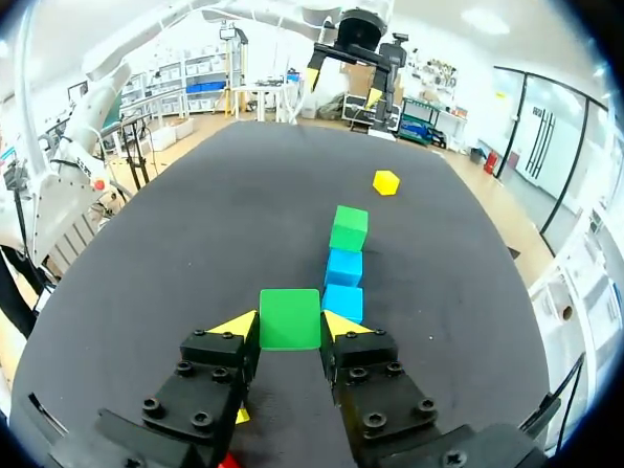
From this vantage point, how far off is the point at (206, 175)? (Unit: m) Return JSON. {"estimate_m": 0.35}
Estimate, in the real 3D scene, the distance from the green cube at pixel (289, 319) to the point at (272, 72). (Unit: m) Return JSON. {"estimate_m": 4.63}
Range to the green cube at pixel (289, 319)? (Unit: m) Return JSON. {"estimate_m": 0.10}
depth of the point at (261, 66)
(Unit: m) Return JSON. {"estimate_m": 3.32}
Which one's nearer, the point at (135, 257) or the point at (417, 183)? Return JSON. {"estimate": "point at (135, 257)"}
